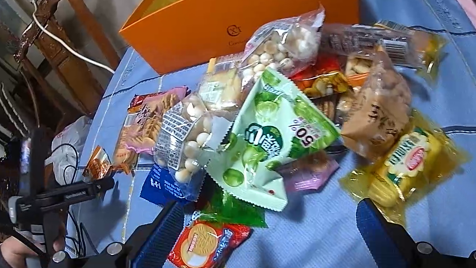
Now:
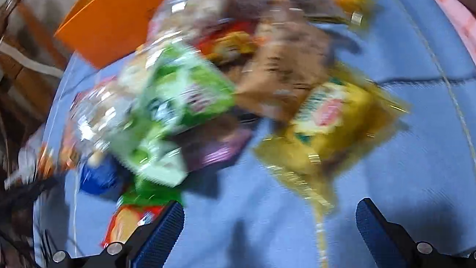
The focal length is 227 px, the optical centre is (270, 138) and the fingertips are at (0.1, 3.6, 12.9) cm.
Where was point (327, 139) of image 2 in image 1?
[409, 181]
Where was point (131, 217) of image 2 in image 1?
[207, 233]
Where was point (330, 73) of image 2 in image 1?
[411, 121]
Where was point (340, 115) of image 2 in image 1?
[422, 161]
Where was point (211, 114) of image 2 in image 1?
[315, 148]
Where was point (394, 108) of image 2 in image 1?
[455, 154]
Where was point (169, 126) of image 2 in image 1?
[278, 155]
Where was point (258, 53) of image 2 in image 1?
[352, 95]
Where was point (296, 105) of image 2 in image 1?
[384, 147]
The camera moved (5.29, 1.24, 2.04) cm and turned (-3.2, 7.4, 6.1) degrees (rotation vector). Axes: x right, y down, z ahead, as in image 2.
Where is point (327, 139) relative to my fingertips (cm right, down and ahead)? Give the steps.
Match in image 1: (409, 181)
Lens distortion: too large to triangulate
Depth ≈ 13.8 cm
Right of the camera = (x - centre x) × depth / focal length = (327 - 270) × 13.8 / 227 = 3.5 cm
Down from the camera = (y - centre y) × depth / focal length = (139 - 138) × 13.8 / 227 = 0.1 cm
Offset = (right, down, depth) - fingertips = (3.5, 0.1, 13.8) - (0.1, 3.6, 12.9) = (3.4, -3.5, 0.9) cm
Between the fingers? no
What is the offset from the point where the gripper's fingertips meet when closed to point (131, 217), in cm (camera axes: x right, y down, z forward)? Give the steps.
Match in image 1: (207, 233)
Lens distortion: too large to triangulate
Depth ≈ 16.9 cm
Right of the camera ≈ -12.6 cm
Down from the camera ≈ 7.2 cm
Offset = (right, down, depth) - fingertips = (-12.6, 7.2, 16.9) - (0.1, 3.6, 12.9) = (-12.7, 3.6, 4.0) cm
Between the fingers? no
